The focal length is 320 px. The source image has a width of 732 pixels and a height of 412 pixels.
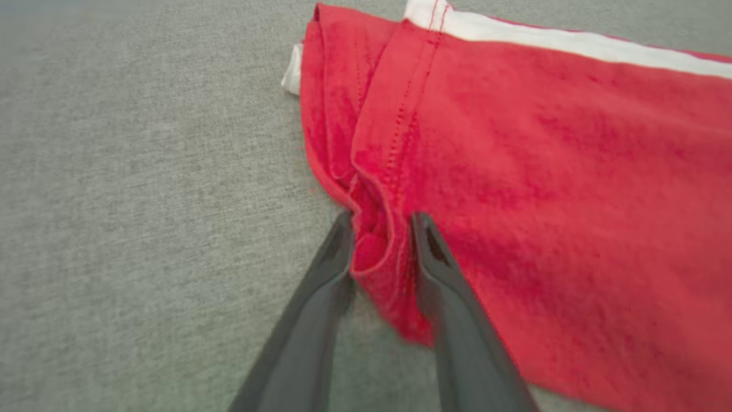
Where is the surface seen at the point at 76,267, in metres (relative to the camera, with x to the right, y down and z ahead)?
(-0.086, 0.018, 0.092)

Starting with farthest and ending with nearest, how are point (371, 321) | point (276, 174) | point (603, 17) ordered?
1. point (603, 17)
2. point (276, 174)
3. point (371, 321)

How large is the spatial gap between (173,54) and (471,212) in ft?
0.47

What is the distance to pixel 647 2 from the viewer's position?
0.625 ft

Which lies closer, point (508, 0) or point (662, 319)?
point (662, 319)

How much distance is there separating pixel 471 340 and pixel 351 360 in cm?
3.7

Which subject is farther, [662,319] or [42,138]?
[42,138]

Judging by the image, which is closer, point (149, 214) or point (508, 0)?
point (149, 214)

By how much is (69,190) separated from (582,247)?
0.16 metres

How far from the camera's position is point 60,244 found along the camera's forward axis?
0.313ft

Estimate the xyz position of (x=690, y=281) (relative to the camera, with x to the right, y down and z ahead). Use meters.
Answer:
(0.096, 0.023, 0.087)

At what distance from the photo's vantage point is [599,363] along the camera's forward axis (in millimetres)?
83

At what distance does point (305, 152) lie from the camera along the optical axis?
0.12 meters

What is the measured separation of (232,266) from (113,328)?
34 millimetres

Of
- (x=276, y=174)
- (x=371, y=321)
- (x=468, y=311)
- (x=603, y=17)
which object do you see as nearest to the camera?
(x=468, y=311)

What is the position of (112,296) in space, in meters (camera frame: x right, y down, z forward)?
(-0.072, 0.026, 0.089)

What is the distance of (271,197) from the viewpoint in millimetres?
106

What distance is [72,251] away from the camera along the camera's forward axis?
9.5cm

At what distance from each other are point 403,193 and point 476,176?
0.02 m

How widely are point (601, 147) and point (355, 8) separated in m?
0.14

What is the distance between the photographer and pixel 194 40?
0.478ft

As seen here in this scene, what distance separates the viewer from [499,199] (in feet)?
0.32

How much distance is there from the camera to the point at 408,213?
0.10 meters
